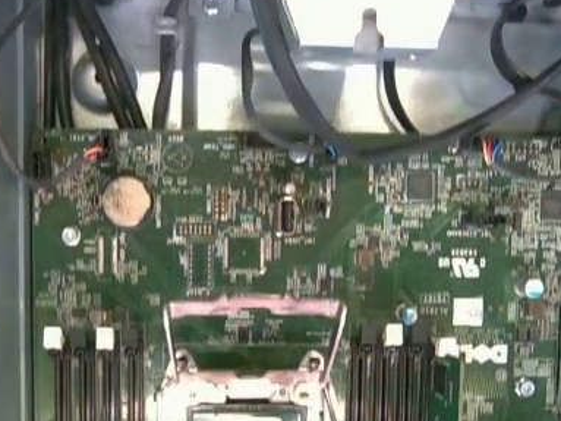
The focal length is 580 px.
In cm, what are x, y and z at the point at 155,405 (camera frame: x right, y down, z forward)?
(-5.3, 8.3, 23.7)

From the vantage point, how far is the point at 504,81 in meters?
0.28

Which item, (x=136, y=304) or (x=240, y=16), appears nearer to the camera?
(x=136, y=304)

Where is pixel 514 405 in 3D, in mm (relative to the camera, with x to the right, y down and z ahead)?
(103, 86, 255)

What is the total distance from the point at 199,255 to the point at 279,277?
3.5cm

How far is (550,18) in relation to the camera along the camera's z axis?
0.919ft

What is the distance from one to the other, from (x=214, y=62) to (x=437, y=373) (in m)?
0.16

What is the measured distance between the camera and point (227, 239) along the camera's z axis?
245mm

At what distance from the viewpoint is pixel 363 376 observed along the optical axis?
245 mm

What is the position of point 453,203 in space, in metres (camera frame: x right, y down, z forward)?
(0.074, -0.003, 0.256)

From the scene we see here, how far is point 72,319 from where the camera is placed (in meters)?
0.24

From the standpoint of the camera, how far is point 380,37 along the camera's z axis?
172mm

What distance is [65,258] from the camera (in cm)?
23.8

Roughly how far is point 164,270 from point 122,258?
19 mm

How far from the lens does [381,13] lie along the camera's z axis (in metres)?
0.17

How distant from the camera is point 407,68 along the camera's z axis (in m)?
0.27

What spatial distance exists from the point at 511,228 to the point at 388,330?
0.243ft

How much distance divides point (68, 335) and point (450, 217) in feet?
0.55

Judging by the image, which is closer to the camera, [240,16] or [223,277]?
[223,277]

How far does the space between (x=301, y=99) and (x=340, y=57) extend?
19 millimetres

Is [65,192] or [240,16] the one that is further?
[240,16]
